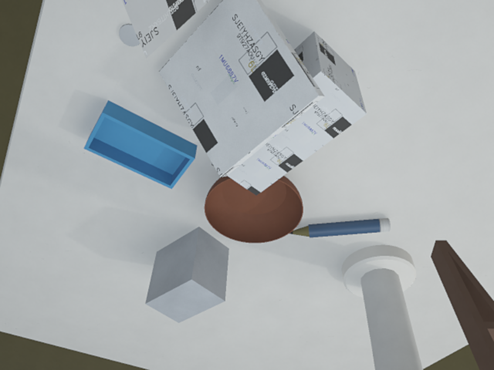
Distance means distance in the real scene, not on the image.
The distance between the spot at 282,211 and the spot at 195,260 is 0.112 metres.
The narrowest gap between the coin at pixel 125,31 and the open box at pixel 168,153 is 0.063 metres.
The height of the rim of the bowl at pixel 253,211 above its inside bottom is 0.029 metres.
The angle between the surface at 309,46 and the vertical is 0°.
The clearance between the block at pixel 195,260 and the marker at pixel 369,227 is 0.081 metres.
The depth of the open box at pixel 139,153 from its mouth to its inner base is 0.017 metres.
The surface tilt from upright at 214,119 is 45°.
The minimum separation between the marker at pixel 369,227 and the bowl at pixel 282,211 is 0.026 metres.
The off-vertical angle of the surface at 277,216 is 43°.
